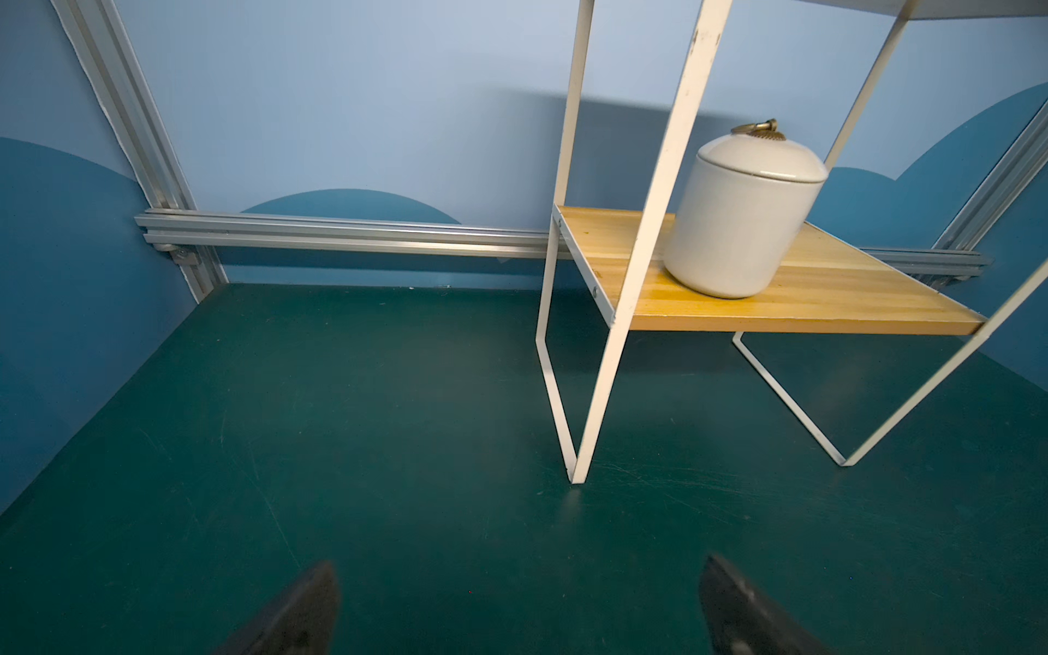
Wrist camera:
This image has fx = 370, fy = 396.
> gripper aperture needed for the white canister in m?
0.07 meters, roughly.
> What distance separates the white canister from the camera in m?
About 0.21 meters from the camera.
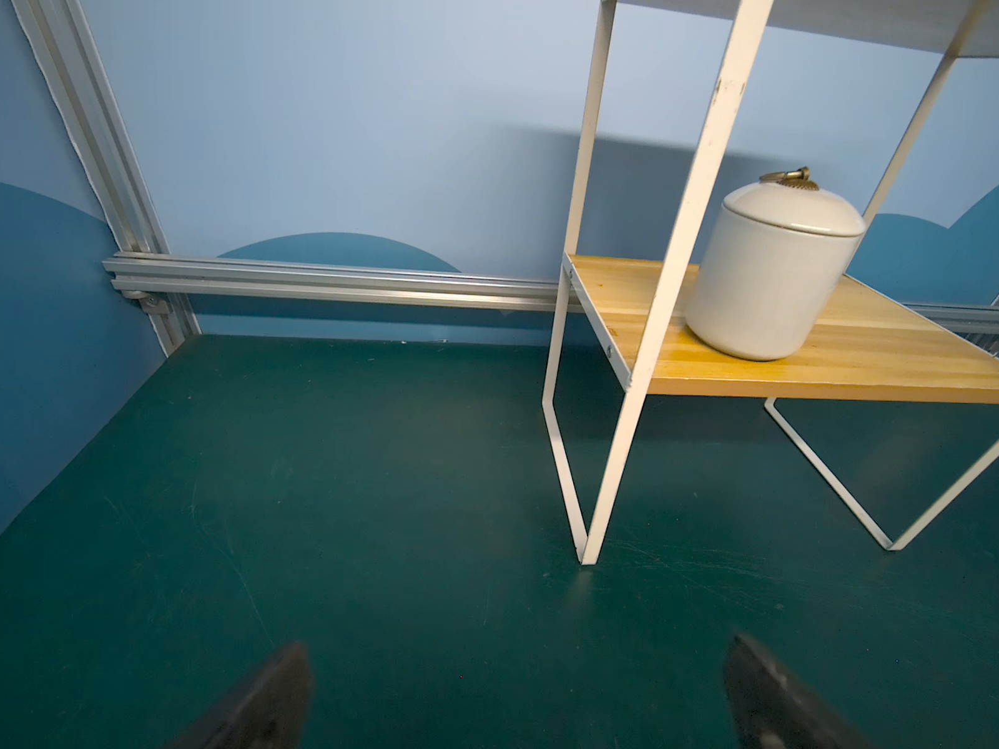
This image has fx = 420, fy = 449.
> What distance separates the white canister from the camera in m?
About 0.22 meters from the camera.
